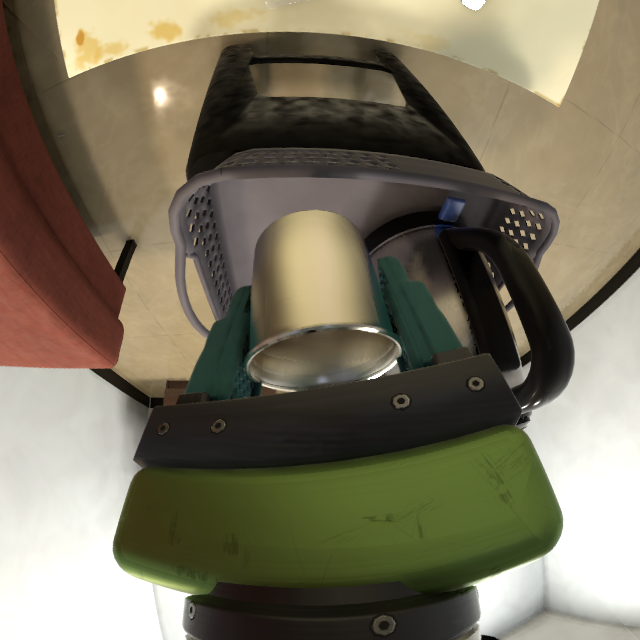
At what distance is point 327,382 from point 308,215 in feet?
0.26

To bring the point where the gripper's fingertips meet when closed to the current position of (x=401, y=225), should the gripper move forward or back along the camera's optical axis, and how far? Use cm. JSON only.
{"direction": "forward", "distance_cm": 9.7}

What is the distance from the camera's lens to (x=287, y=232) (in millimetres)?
118

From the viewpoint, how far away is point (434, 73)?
462 mm

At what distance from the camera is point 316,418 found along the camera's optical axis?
0.06 metres

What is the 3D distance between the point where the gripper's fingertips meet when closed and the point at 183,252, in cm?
10.5

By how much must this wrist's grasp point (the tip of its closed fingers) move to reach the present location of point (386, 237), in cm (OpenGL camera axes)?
(6.1, 6.2, -10.2)

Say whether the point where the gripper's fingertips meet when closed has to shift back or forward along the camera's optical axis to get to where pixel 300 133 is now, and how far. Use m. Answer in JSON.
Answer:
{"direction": "forward", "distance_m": 0.051}

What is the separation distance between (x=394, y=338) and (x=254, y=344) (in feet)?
0.17

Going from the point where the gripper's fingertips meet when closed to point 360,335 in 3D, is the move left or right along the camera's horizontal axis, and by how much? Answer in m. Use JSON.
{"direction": "right", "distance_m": 0.021}

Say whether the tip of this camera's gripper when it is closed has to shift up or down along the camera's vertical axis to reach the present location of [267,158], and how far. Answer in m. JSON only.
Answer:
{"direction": "up", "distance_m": 0.091}

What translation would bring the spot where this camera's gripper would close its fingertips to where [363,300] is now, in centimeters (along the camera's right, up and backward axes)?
(1.6, -0.7, 5.1)

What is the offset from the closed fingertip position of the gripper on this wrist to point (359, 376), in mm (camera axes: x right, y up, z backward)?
(19, -41, 14)

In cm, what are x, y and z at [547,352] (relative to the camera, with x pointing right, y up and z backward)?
(12.4, -1.8, -12.4)

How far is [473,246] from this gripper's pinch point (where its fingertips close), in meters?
0.13

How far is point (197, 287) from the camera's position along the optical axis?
3.408 feet

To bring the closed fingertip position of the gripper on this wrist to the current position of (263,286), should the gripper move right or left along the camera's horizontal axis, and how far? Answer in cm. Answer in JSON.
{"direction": "left", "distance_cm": 2.2}

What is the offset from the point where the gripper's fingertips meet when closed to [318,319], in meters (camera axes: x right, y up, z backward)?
(0.000, -0.014, 0.060)

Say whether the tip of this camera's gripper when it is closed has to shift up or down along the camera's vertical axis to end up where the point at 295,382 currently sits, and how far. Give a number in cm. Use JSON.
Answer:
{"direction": "down", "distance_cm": 4.4}

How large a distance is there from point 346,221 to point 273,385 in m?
0.08
